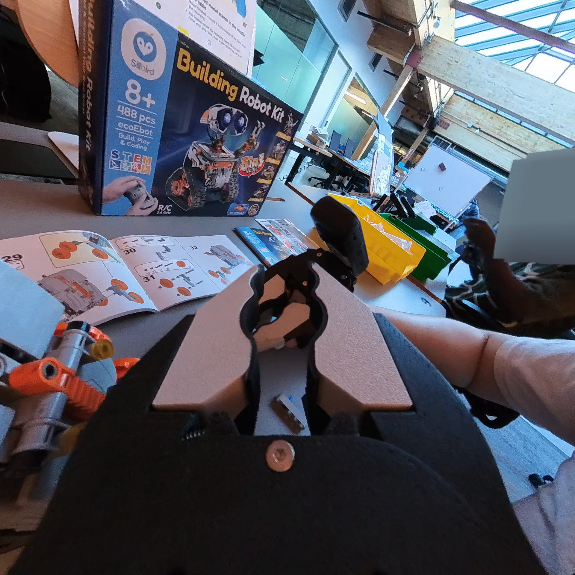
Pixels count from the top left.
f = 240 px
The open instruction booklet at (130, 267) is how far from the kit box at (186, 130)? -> 19.8 cm
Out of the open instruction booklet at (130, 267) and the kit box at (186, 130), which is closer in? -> The open instruction booklet
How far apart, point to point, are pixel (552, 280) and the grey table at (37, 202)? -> 118.9 cm
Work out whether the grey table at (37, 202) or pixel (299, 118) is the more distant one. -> Pixel (299, 118)
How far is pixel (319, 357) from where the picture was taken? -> 7.6 cm
